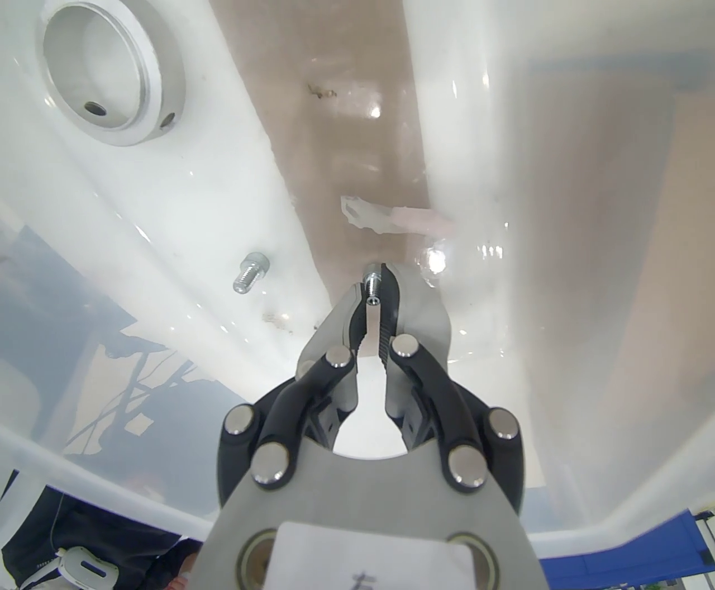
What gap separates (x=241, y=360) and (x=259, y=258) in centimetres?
9.6

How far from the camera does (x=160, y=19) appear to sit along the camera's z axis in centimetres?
7.5

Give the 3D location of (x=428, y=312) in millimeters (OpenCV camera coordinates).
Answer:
(24, 11, 105)

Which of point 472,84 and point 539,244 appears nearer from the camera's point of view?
point 472,84

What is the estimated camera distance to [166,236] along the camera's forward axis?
127mm

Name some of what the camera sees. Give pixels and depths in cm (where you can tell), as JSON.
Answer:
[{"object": "small silver screw", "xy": [372, 280], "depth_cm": 12.9}, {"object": "silver metal ring", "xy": [109, 74]}]

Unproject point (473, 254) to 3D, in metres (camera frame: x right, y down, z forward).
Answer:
(0.052, -0.014, 0.130)

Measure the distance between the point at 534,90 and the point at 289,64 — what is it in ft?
0.263

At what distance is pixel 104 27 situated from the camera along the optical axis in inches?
2.94

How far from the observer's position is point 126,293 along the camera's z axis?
0.148 metres

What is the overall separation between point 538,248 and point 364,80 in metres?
0.096

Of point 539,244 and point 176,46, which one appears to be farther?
point 539,244

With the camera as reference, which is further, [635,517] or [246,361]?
[246,361]

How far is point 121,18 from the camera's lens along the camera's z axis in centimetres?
6.8

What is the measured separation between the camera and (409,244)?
0.419 feet

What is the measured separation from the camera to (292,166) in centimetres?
10.6

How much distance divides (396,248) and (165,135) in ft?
0.351

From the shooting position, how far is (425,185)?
0.110 metres
